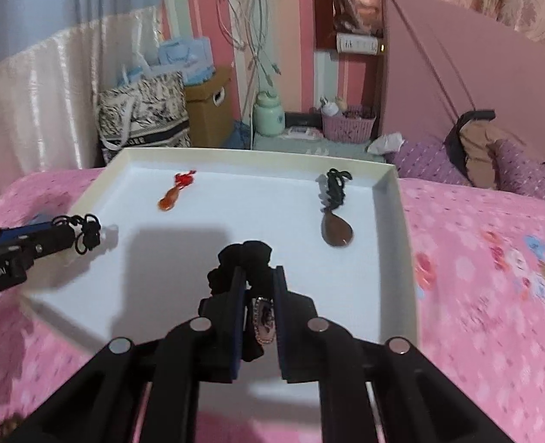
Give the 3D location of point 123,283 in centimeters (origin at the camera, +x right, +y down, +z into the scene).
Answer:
(-13.4, 5.8, 20.9)

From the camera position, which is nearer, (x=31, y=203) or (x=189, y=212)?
(x=189, y=212)

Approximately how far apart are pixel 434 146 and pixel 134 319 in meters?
0.962

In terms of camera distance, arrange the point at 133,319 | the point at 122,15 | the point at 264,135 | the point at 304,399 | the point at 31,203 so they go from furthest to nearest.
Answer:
the point at 264,135 > the point at 122,15 > the point at 31,203 > the point at 133,319 > the point at 304,399

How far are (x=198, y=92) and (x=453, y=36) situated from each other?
87.2cm

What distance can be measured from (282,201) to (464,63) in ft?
2.948

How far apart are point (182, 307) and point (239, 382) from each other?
75 millimetres

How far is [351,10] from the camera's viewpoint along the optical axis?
0.647 meters

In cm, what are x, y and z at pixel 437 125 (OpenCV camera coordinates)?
(59.2, -32.6, 76.5)

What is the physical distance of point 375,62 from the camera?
30.74 inches

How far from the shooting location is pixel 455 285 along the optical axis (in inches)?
7.32

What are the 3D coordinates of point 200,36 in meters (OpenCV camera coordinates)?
(-0.254, -0.672, 0.772)

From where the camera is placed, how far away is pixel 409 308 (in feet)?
0.530

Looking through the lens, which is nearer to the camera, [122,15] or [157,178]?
[157,178]

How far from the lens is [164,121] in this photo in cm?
59.8

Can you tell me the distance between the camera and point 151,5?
0.650 meters

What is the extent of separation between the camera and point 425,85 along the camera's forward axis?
0.687 metres

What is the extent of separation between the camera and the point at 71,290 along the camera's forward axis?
0.658 feet

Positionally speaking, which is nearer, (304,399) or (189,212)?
(304,399)

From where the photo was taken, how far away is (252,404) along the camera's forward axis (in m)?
0.146

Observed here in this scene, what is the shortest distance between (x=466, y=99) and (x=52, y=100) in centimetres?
121.2

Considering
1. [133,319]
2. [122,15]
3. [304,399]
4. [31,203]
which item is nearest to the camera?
[304,399]

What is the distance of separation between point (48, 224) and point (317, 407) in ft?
0.763
